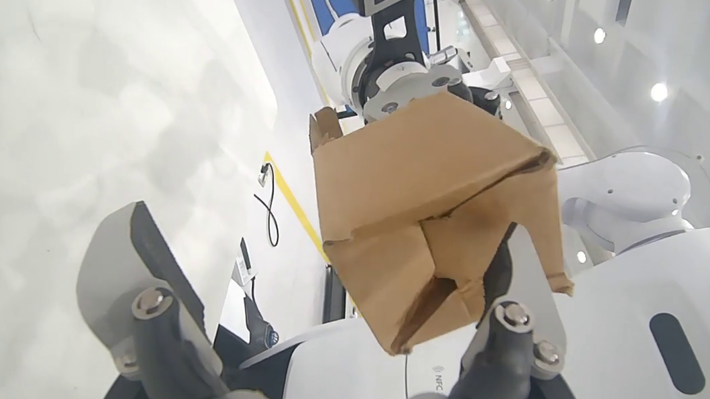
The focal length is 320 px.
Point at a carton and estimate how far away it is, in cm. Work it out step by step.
Pixel: (429, 184)
Edges: (327, 255), (556, 173)
Size in pixels = √((556 - 327)² + (255 - 173)²) = 243 px
Physical size ≈ 8.2 cm
Distance from the camera = focal length · physical size / size in pixels = 320 · 8.2 / 243 = 10.8 cm
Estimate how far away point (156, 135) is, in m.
0.31
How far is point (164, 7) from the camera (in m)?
0.34
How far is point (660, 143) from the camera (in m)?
3.70
